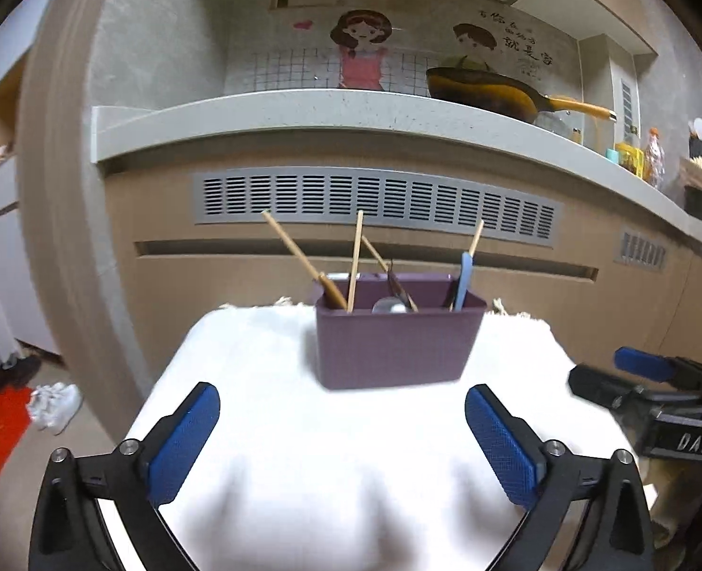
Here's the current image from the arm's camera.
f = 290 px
Prompt: how far away is the spot at column 112, row 224 from the camera in this shot
[inches] Tell me briefly.
Response: Around 15.1 inches.

Prompt: the depth at the spot at column 268, row 205? [inches] Tell me briefly.
Response: The depth is 15.3 inches.

Prompt: How far away does the spot at column 132, row 240 sit from the point where this was shot? [inches] Tell me briefly.
Response: Maybe 15.7 inches.

Prompt: depth of the spot at column 459, row 251
[inches] Tell me briefly.
Response: Around 16.9 inches.

Prompt: Please determine whether the spot at column 289, row 281 is closer to the camera than the spot at column 373, row 454.
Response: No.

Prompt: Compute the depth of the spot at column 121, row 261 in camera coordinates. [inches] Tell me briefly.
Response: About 16.3 inches from the camera.

